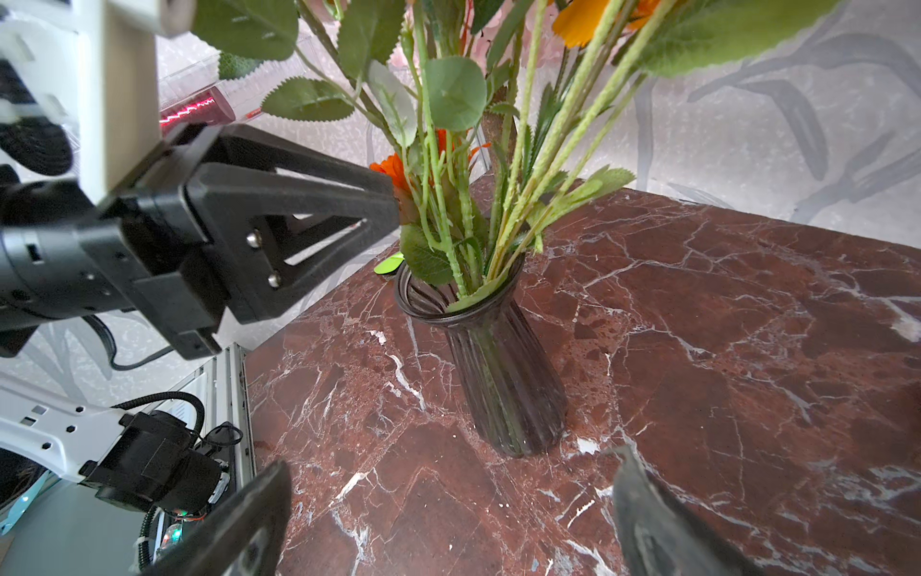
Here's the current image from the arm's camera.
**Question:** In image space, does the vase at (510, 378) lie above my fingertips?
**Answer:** Yes.

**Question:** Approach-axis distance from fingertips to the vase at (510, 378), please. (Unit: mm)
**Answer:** 142 mm.

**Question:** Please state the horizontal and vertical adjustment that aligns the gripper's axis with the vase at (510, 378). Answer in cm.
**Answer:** 4.7 cm right; 8.9 cm down.

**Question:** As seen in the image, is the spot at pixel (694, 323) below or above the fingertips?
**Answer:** Above.

